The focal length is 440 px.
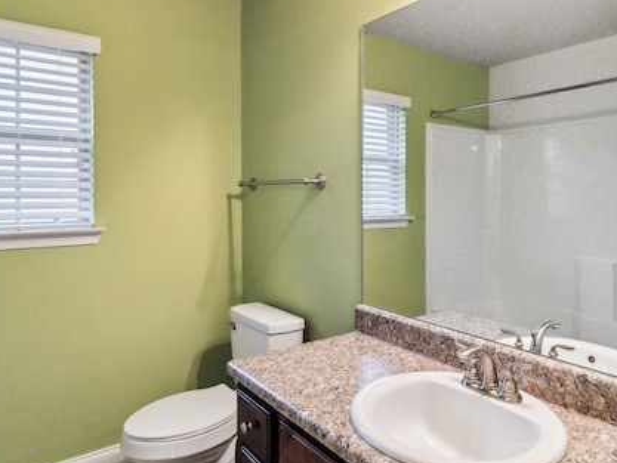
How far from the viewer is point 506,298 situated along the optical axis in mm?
1258

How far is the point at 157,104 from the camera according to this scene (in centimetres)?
217

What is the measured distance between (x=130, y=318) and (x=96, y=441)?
58cm

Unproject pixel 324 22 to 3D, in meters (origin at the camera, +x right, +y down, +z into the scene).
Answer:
(0.07, -0.88, 1.83)

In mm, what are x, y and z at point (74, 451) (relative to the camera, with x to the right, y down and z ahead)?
(-1069, 1008, 2058)

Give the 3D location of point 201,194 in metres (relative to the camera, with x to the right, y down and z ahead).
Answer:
(-0.56, -0.20, 2.34)

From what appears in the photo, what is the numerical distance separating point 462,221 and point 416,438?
652mm

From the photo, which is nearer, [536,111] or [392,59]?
[536,111]

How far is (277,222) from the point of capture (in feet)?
7.20

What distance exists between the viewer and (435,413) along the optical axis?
3.70ft

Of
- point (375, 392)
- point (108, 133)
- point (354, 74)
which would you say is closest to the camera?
point (375, 392)

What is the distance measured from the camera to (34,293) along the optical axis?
6.38 ft

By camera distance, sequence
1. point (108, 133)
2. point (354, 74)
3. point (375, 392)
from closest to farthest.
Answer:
point (375, 392) < point (354, 74) < point (108, 133)

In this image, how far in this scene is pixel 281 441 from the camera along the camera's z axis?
1.09 meters

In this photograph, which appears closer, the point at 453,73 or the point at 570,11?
the point at 570,11

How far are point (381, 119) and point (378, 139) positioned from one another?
0.08m

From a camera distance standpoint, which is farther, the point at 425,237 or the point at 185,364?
the point at 185,364

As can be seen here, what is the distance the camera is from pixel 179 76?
223 cm

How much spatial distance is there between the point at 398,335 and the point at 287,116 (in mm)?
1144

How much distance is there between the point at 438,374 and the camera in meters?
1.17

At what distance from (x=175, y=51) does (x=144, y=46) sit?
0.15m

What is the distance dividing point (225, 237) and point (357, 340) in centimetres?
115

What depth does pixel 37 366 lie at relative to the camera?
1965mm
